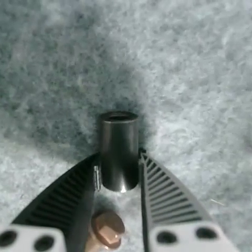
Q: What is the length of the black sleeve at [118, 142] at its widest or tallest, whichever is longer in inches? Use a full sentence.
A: The real-world length of the black sleeve at [118, 142] comes to approximately 1.5 inches.
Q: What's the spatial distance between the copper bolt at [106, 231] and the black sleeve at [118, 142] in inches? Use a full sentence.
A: The distance from the copper bolt at [106, 231] to the black sleeve at [118, 142] is 1.9 inches.
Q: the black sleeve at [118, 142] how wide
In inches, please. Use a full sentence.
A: A grasp on the black sleeve at [118, 142] requires a jaw opening of about 0.7 inches.
